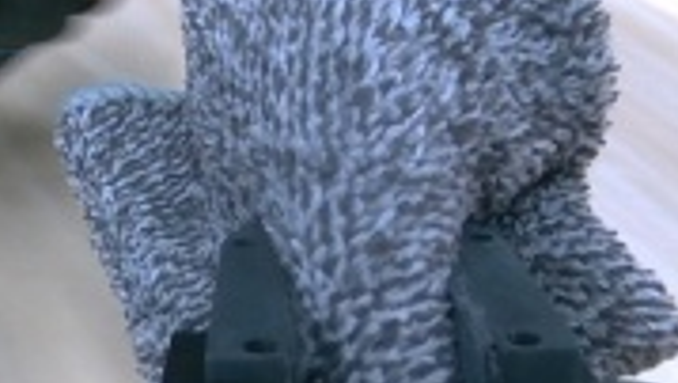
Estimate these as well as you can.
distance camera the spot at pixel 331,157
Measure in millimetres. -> 94 mm
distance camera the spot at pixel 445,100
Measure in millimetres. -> 95 mm
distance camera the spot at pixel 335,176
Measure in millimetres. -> 94 mm
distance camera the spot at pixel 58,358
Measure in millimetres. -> 220 mm
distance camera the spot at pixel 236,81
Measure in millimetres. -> 109 mm
